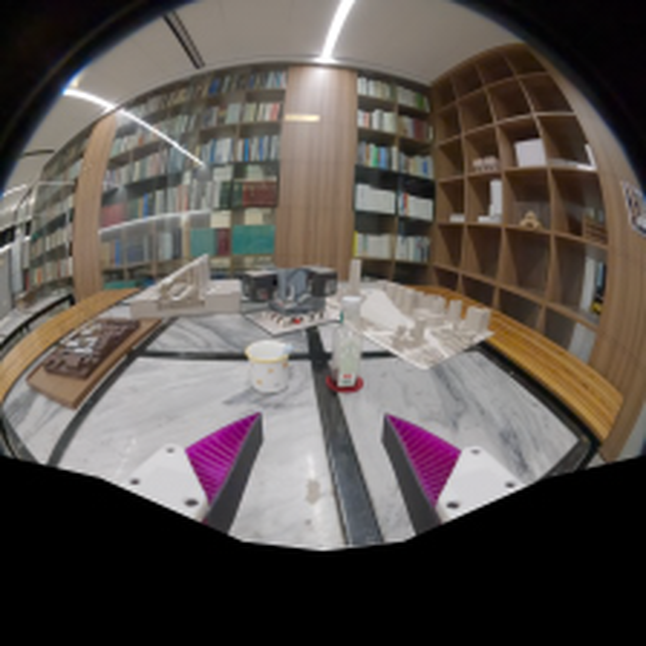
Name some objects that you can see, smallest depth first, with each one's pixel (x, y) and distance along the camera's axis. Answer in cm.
white mug: [269, 361]; 50.2 cm
clear glass bottle: [347, 344]; 52.8 cm
white architectural model: [425, 330]; 94.1 cm
white architectural model: [191, 289]; 99.6 cm
wooden shelf: [526, 258]; 181.6 cm
wooden shelf: [529, 312]; 188.4 cm
wooden shelf: [483, 249]; 211.8 cm
wooden shelf: [448, 157]; 215.8 cm
wooden shelf: [474, 286]; 228.4 cm
wooden shelf: [448, 252]; 259.4 cm

